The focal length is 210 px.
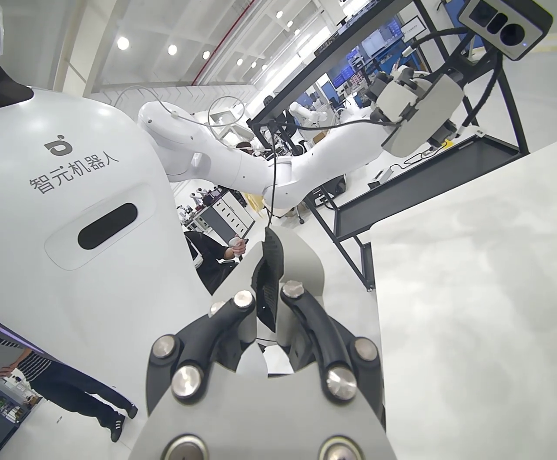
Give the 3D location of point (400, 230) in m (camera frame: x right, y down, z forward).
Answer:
(0.297, 0.028, 0.502)

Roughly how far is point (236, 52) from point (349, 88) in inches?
110.00

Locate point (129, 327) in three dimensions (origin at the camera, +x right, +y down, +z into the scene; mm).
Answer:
(-179, 134, 254)

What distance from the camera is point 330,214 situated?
201.7 cm

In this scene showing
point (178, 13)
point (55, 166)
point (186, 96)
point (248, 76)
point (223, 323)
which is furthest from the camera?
point (248, 76)

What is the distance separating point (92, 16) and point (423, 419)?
4.962 metres

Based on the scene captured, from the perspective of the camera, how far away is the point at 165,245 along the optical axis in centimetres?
28.9

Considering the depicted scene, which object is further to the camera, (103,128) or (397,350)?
(397,350)

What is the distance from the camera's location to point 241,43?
4.198 metres

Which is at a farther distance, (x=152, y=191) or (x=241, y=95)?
(x=241, y=95)

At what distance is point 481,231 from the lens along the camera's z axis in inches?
14.47

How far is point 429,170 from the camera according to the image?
919 millimetres

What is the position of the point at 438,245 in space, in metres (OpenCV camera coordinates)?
(0.322, 0.052, 0.409)

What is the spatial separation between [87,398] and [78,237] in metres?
1.868

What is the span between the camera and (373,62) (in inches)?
106.21

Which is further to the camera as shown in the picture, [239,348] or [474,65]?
[474,65]

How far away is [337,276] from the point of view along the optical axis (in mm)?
1381

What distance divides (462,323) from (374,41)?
3493mm

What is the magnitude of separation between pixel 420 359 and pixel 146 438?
36.7cm

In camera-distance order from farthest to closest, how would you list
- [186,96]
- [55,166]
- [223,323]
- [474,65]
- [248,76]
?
[248,76] > [186,96] > [474,65] > [55,166] > [223,323]

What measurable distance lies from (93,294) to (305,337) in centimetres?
24.8

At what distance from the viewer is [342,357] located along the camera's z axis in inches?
2.34

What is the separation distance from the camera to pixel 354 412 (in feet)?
0.170
